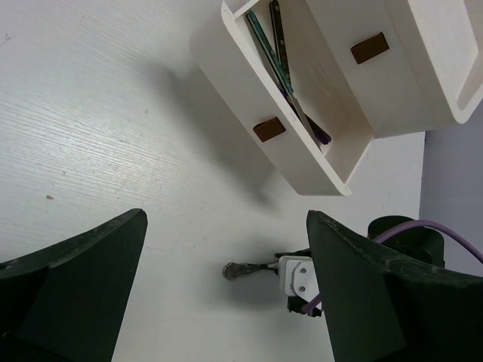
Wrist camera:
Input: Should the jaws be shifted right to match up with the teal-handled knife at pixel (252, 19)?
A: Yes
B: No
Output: A
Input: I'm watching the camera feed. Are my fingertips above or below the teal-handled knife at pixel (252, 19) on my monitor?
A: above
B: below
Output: B
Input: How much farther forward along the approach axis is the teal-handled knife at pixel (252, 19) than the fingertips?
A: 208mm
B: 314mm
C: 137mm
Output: B
